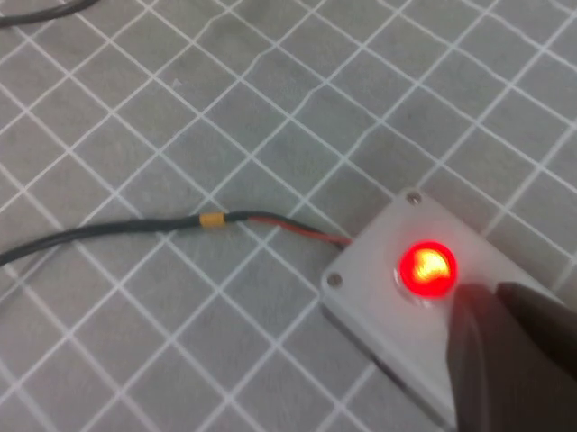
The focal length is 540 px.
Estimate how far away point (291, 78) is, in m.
0.40
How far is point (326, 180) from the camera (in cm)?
36.3
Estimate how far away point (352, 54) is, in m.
0.40
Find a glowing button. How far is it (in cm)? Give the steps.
Pixel: (427, 265)
Opposite edges: (398, 270), (456, 270)
Apparent span = 456 - 398 = 58 px
Physical span ≈ 2.6 cm
Depth = focal length × physical span / apparent span = 540 × 2.6 / 58 = 24.2 cm
